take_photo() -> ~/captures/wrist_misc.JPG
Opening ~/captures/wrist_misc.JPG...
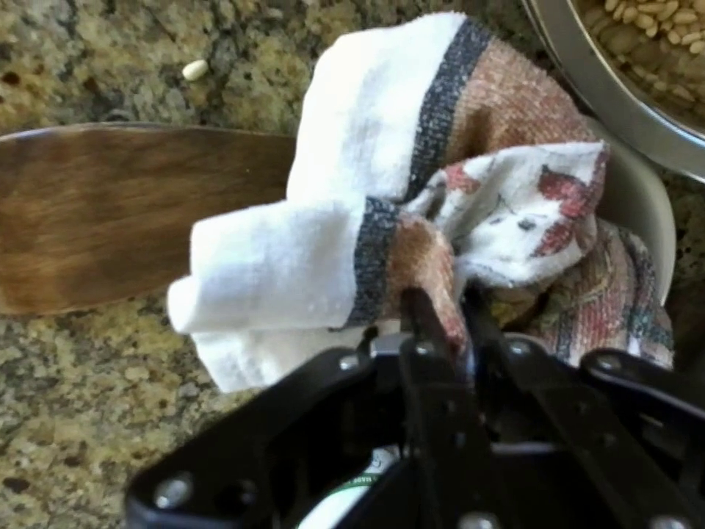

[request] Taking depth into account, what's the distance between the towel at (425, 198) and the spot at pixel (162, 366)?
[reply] Roughly 16.6cm.
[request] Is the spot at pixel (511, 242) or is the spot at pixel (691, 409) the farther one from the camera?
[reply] The spot at pixel (511, 242).
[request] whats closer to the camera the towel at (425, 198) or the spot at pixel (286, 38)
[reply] The towel at (425, 198).
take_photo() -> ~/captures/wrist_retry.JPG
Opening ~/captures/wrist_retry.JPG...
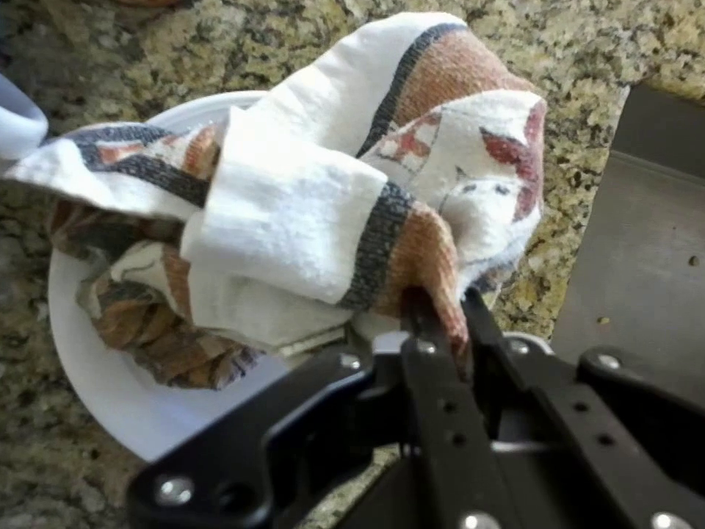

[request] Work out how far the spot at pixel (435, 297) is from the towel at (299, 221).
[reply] Roughly 4.2cm.
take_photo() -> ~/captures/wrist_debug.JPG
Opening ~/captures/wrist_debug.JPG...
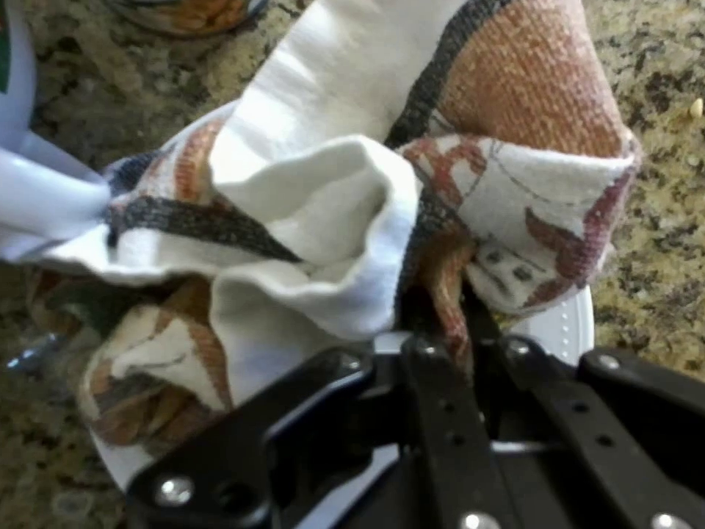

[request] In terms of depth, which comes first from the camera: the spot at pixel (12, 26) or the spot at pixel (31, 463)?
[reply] The spot at pixel (12, 26).
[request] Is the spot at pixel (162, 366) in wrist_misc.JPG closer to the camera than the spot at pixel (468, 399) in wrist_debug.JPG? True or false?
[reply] False.
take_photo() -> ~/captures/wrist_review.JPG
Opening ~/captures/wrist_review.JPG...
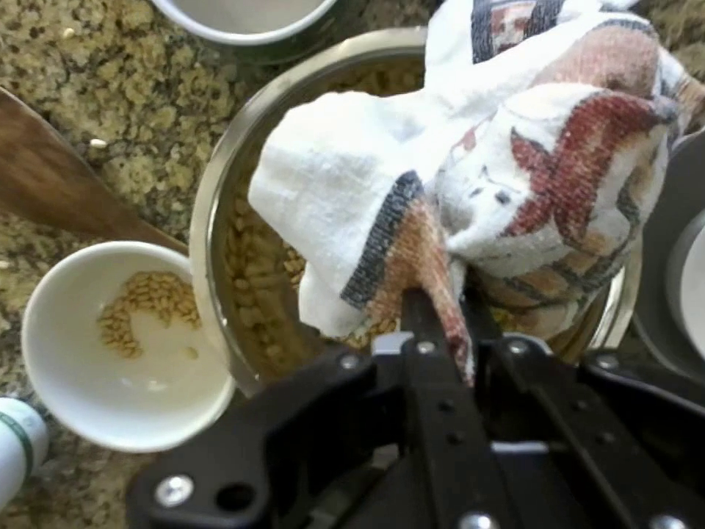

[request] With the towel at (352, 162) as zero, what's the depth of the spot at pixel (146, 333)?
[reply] Roughly 22.3cm.
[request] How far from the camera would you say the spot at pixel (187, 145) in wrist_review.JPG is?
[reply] Roughly 36.0cm.
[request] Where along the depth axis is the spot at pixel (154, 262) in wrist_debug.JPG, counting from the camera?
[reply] Roughly 14.6cm.
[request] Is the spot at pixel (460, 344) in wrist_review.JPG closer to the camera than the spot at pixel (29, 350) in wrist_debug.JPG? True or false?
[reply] True.
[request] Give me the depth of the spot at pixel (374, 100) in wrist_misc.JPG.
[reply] Roughly 15.5cm.
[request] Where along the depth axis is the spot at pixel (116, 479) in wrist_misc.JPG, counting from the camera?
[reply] Roughly 27.5cm.
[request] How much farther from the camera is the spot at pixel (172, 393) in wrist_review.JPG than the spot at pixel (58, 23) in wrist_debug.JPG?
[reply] 17.9cm.
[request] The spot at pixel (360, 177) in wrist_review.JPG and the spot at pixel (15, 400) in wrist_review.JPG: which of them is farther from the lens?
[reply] The spot at pixel (15, 400) in wrist_review.JPG.
